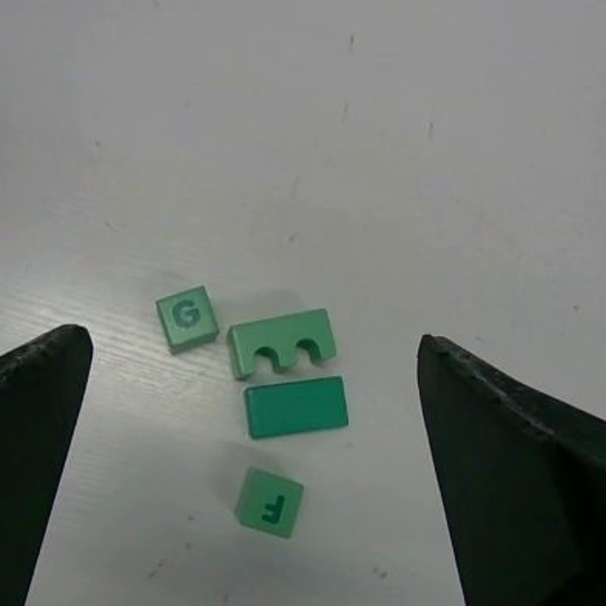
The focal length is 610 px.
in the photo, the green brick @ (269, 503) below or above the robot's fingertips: Below.
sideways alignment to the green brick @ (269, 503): 0.003 m to the right.
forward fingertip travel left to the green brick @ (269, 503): 0.032 m.
